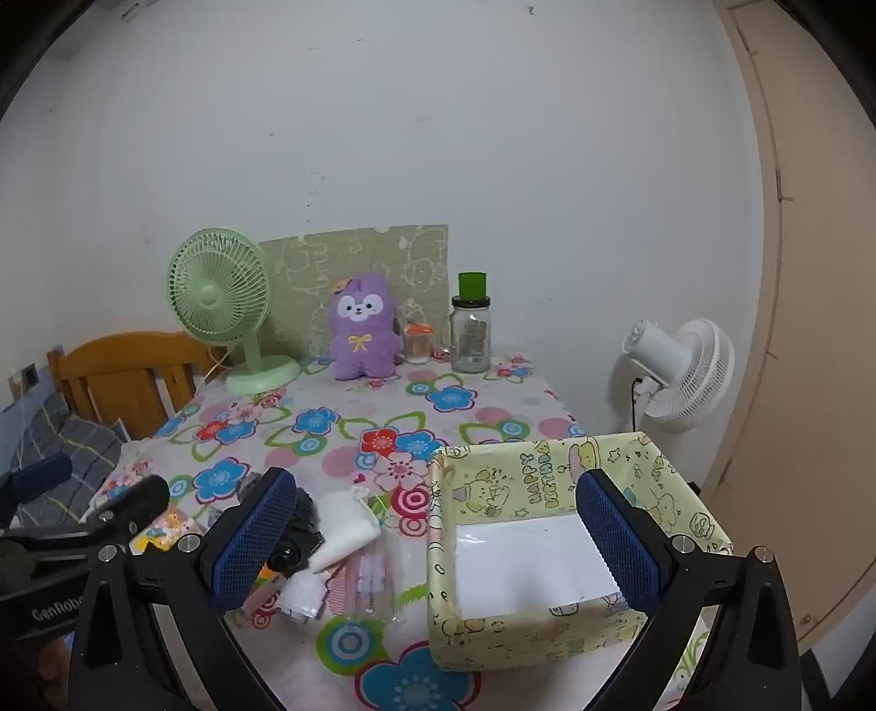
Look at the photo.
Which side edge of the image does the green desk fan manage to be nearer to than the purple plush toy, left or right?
Left.
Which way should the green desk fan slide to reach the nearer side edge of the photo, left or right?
Left.
